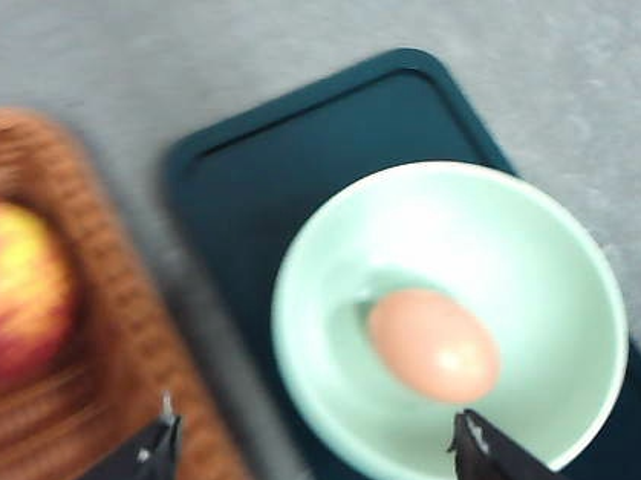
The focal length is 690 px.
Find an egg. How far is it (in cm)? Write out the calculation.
Position in the image: (432, 343)
Opposite edges: (381, 300), (489, 392)
Apparent span = √((489 − 381)² + (392 − 300)²) = 142 px
Physical span ≈ 6.2 cm
Distance from the camera = focal length × physical span / apparent span = 690 × 6.2 / 142 = 30.1 cm
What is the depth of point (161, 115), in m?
0.369
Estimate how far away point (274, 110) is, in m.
0.367
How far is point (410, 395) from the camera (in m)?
0.309
